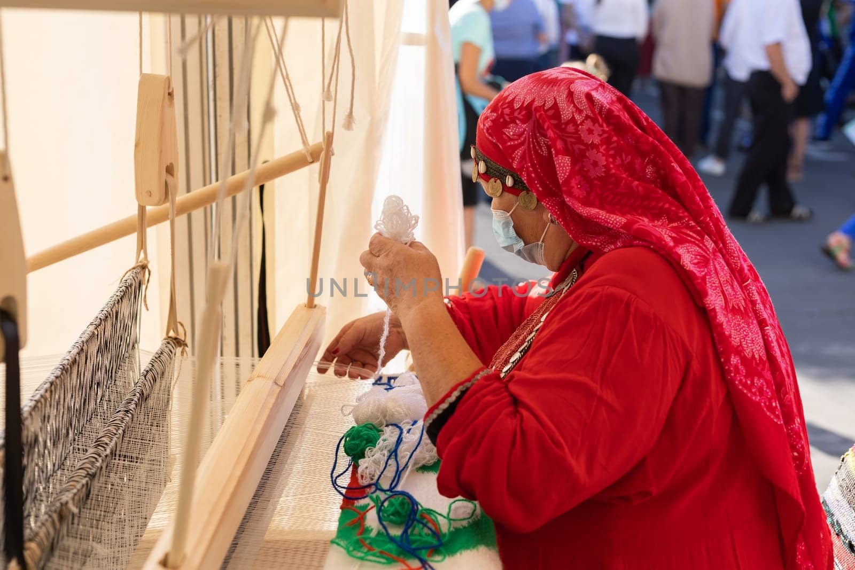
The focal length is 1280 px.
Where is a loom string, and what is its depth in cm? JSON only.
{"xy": [286, 83], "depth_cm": 165.8}
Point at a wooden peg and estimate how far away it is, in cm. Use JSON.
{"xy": [154, 140], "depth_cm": 154.2}
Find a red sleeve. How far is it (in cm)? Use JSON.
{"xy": [565, 411], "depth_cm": 143.7}
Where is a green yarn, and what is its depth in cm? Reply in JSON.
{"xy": [380, 542], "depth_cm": 145.7}
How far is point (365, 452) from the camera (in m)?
1.60
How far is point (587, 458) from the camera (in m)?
1.44
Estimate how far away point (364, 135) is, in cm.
221.7
